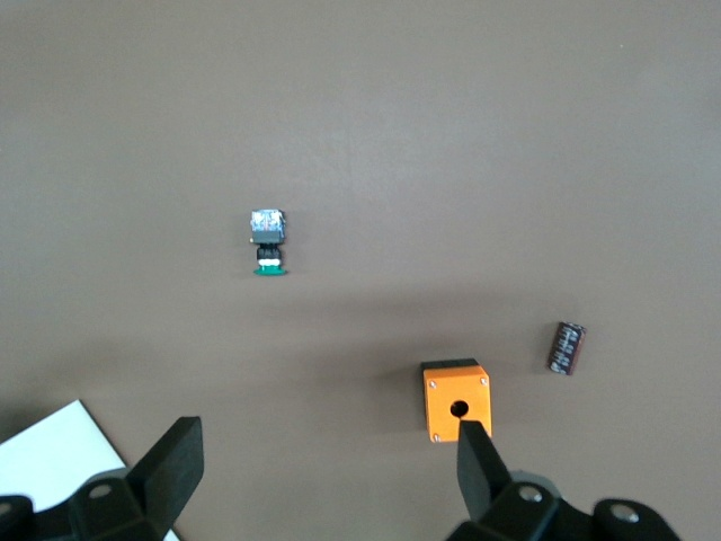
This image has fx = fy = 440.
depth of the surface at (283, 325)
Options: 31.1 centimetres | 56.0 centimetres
56.0 centimetres
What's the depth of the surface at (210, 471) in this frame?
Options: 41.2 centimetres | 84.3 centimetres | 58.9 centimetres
58.9 centimetres
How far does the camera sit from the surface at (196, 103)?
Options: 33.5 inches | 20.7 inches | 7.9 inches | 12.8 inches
20.7 inches
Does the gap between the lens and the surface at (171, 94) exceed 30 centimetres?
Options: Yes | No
Yes
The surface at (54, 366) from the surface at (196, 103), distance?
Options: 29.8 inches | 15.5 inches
15.5 inches
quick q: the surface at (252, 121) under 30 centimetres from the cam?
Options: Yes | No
No
